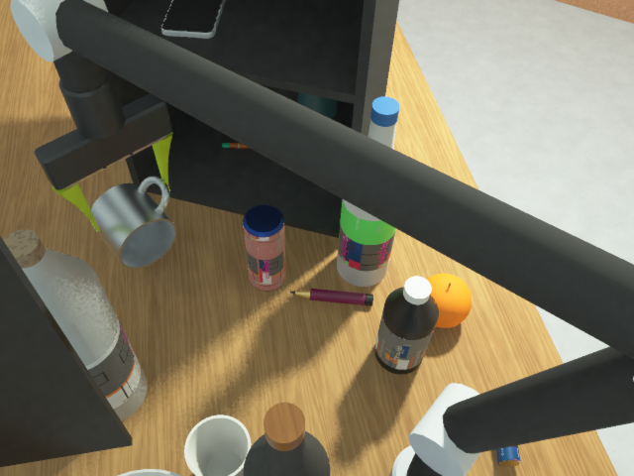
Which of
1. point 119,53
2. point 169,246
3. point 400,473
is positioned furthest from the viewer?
point 169,246

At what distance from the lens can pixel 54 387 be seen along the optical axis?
0.497 meters

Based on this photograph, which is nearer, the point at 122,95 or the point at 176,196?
the point at 122,95

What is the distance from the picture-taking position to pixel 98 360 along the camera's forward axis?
1.999ft

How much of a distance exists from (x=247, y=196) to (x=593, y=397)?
669 mm

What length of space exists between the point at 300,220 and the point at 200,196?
0.543ft

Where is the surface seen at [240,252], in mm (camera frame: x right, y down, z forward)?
(-115, 22, 886)

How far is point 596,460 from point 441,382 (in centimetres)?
20.1

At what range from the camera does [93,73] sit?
1.913ft

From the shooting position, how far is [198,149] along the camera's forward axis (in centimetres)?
99.9

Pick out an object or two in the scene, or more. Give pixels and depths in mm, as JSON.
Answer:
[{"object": "cup", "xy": [217, 447], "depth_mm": 692}, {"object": "bottle", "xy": [406, 326], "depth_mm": 682}]

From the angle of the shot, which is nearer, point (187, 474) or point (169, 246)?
point (187, 474)

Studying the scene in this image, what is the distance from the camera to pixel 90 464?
2.274 feet

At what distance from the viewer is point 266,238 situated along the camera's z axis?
0.744 m

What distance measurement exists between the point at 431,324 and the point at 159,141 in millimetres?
393

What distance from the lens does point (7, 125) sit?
104.1 centimetres

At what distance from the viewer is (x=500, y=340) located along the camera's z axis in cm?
80.6

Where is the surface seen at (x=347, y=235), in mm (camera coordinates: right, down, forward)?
(40, -3, 781)
